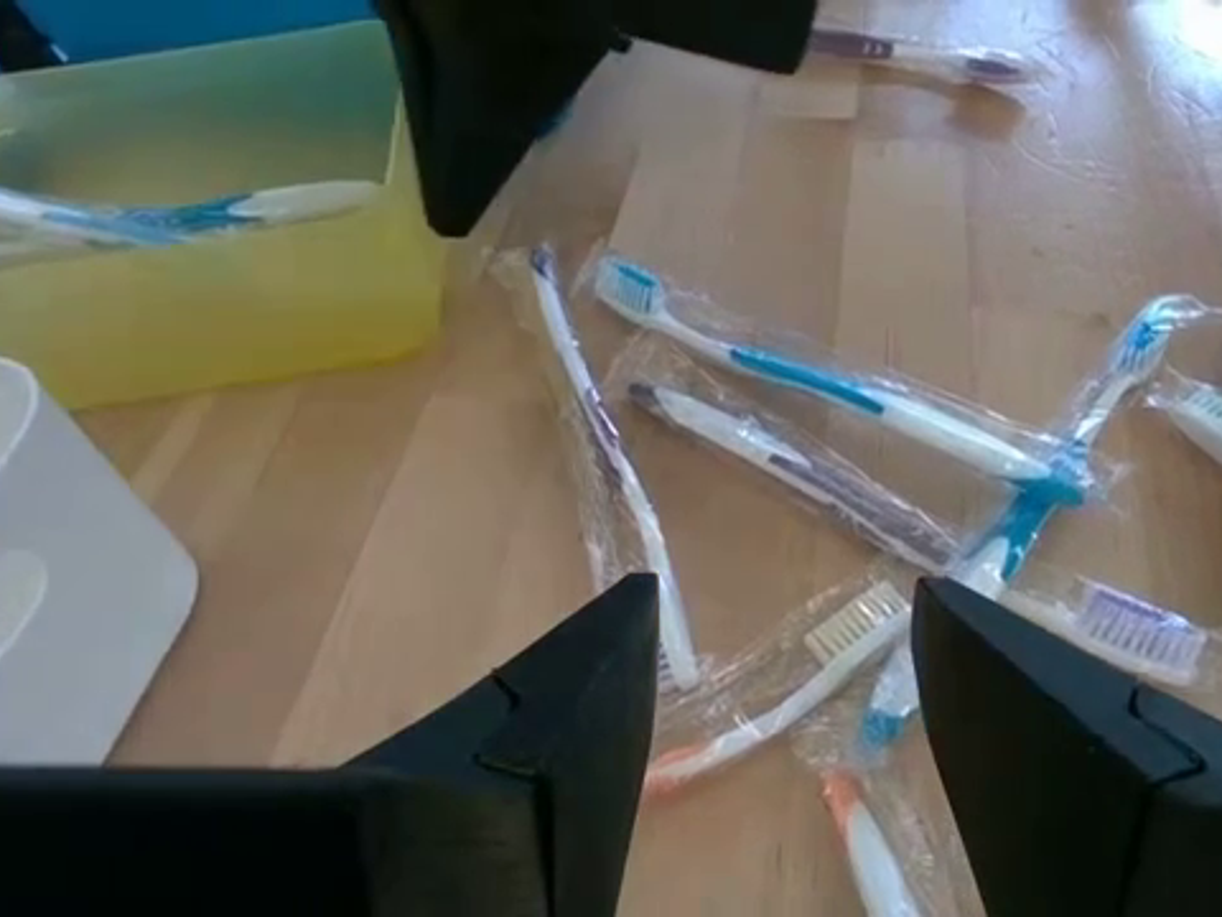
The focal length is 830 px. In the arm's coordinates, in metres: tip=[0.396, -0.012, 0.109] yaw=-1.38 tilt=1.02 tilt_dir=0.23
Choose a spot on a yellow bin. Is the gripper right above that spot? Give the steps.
Yellow bin: at (194, 126)
Spot straight below the gripper: (779, 834)
Gap right in the image ≈ -0.224 m
Gap up in the image ≈ 0.262 m
Image right, in the arm's axes = (cos(yaw), sin(yaw)) = (cos(-1.38), sin(-1.38)) = (0.190, -0.982)
Image up, in the arm's axes = (-sin(yaw), cos(yaw)) = (0.982, 0.190)
Move = gap right × image right + gap up × image up = -0.224 × (0.190, -0.982) + 0.262 × (0.982, 0.190) = (0.215, 0.270) m
Target = tip + move = (0.396, -0.012) + (0.215, 0.270) = (0.611, 0.258) m
Length of the move = √(0.215² + 0.270²) = 0.345 m
Lined up (within 0.02 m)? 0.345 ≥ 0.02, so no
